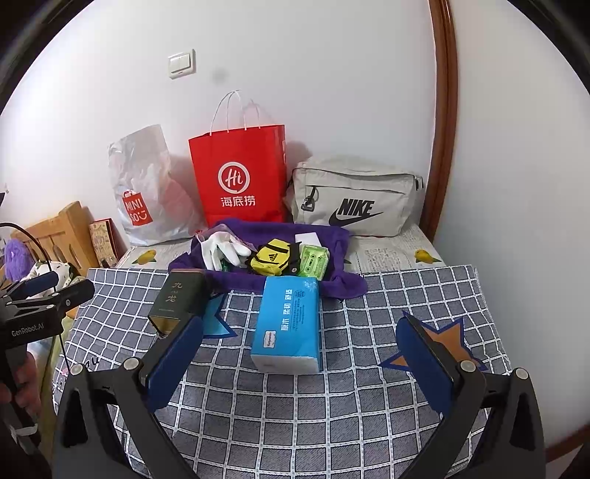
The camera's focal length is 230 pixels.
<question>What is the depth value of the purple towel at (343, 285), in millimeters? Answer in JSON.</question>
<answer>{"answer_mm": 406}</answer>
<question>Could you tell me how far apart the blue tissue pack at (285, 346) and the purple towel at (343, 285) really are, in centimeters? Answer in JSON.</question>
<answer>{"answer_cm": 17.4}</answer>
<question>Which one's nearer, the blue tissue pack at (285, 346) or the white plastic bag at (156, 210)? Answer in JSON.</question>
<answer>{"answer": "blue tissue pack"}</answer>
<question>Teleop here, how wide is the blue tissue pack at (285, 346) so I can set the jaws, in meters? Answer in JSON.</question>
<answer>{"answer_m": 0.088}</answer>
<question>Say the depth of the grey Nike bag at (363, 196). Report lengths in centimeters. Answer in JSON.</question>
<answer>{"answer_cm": 54.4}</answer>
